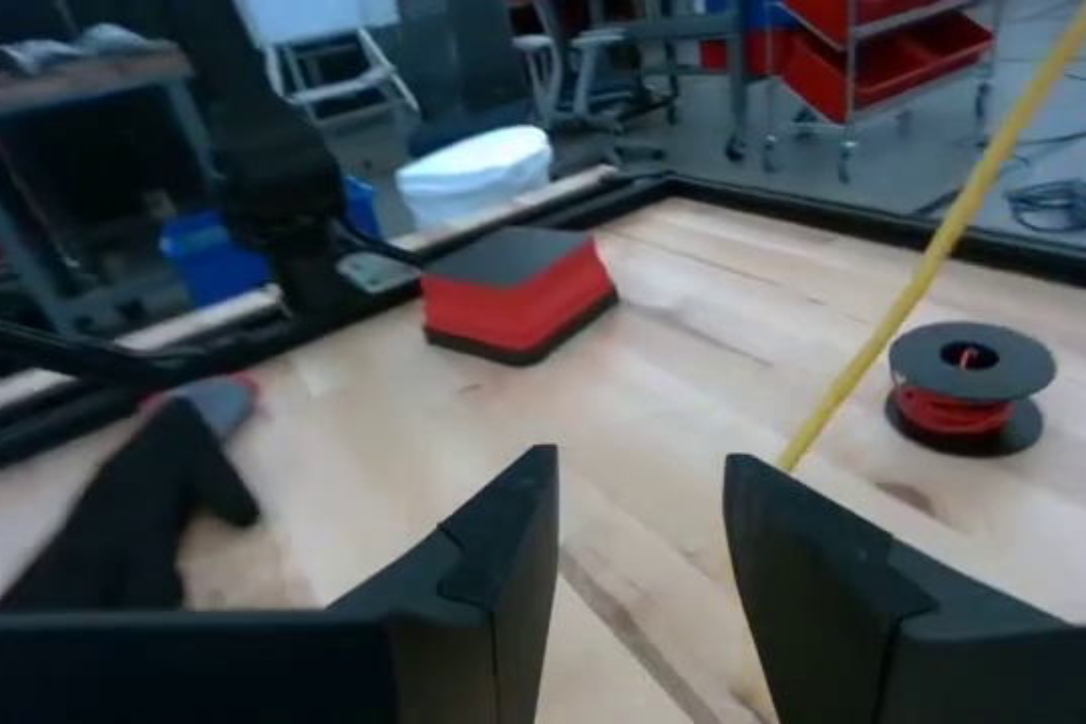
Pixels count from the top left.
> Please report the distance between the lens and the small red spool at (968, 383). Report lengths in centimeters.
Approximately 28.3 centimeters.
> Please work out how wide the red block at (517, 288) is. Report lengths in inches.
It measures about 5.3 inches.
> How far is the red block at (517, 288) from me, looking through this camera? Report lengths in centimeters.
Maybe 41.9 centimeters.
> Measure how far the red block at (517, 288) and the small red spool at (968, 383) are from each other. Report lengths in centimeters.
Around 25.7 centimeters, point to point.
